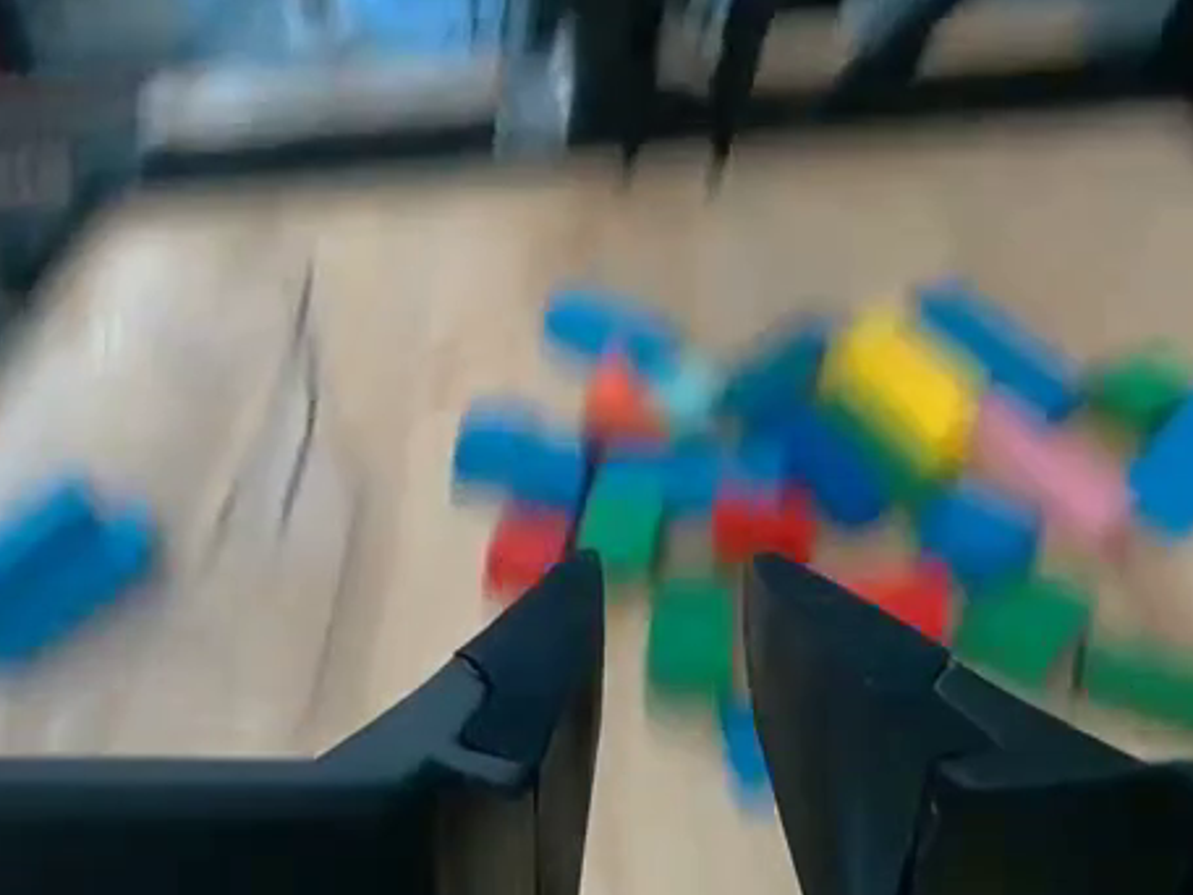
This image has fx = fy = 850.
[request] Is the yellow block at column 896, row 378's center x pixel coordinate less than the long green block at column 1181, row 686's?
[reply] Yes.
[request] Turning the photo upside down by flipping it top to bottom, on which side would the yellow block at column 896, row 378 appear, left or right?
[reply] Right.
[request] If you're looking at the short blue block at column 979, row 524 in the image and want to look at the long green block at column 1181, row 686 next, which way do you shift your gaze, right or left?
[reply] Right.
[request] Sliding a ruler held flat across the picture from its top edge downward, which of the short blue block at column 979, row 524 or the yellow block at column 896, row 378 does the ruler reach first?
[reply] The yellow block.
